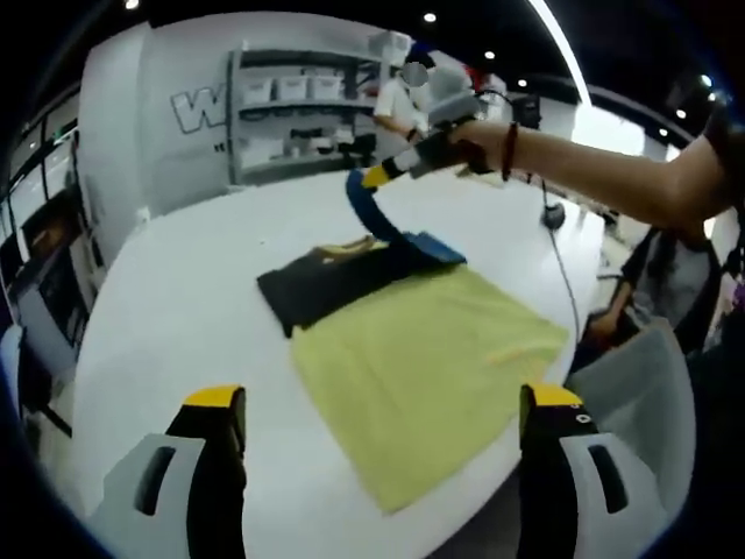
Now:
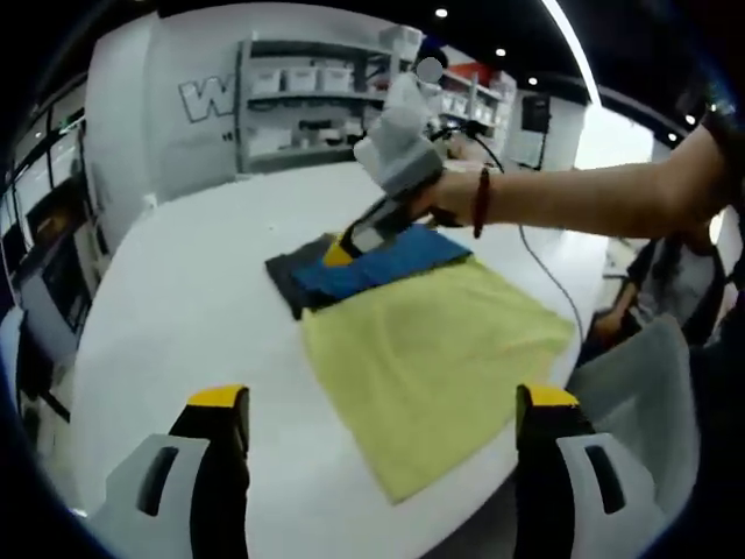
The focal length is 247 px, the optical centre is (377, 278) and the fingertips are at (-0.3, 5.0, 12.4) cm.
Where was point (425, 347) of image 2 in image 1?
[417, 360]
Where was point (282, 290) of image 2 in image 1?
[273, 306]
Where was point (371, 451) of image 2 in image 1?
[364, 464]
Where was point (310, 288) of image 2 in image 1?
[301, 303]
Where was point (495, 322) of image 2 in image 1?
[488, 331]
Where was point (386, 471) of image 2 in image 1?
[379, 484]
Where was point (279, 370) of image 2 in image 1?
[272, 386]
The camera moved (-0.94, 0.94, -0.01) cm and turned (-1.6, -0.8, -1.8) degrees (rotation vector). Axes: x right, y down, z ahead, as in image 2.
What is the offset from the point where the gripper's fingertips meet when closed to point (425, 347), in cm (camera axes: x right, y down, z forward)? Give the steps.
Same point in image 1: (417, 360)
Lens distortion: small
With the camera's turn undone = (417, 360) rotated by (1.6, 0.8, 1.8) degrees = (418, 354)
Shift in x = 418 - 425 = -7 px, too small to triangulate
Depth by eye ≈ 28.7 cm
Right of the camera ≈ 5.8 cm
Down from the camera ≈ 8.3 cm
Offset = (right, down, depth) - fingertips = (5.8, 8.3, 28.7) - (-0.3, 5.0, 12.4) = (6.1, 3.3, 16.3) cm
Would the fingertips close on that exact spot? no
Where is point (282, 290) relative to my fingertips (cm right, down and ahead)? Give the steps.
Same point in image 1: (273, 306)
Lens distortion: small
With the camera's turn undone = (273, 306) rotated by (1.6, 0.8, 1.8) degrees = (277, 296)
Shift in y = 296 - 290 = 6 px, too small to triangulate
Depth by eye ≈ 34.2 cm
Right of the camera ≈ -13.9 cm
Down from the camera ≈ 1.7 cm
Offset = (right, down, depth) - fingertips = (-13.9, 1.7, 34.2) - (-0.3, 5.0, 12.4) = (-13.6, -3.3, 21.8) cm
Would the fingertips close on that exact spot? no
